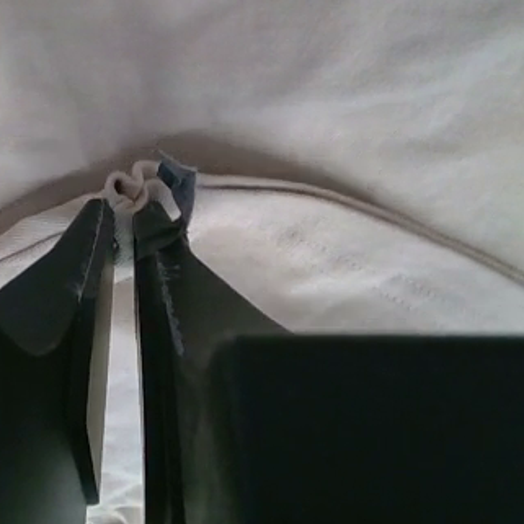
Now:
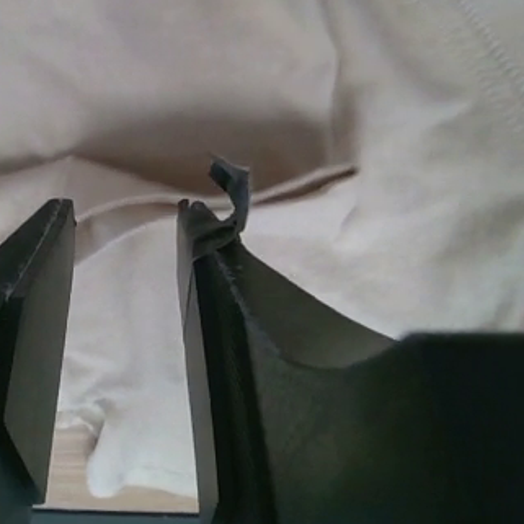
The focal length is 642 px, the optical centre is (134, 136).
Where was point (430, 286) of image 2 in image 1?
hidden
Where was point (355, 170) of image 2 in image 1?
hidden
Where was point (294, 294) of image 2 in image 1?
on the gripper
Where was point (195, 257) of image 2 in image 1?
on the gripper
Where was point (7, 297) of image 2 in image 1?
on the gripper
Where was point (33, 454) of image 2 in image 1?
on the gripper
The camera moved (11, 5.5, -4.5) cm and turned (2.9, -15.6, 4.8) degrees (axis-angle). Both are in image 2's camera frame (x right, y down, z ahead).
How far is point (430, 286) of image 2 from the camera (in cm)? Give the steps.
Same point in image 1: hidden, so can't triangulate
Depth by eye ≈ 23.8 cm
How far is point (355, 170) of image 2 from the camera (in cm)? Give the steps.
Same point in image 1: hidden, so can't triangulate
Depth by eye ≈ 20.7 cm
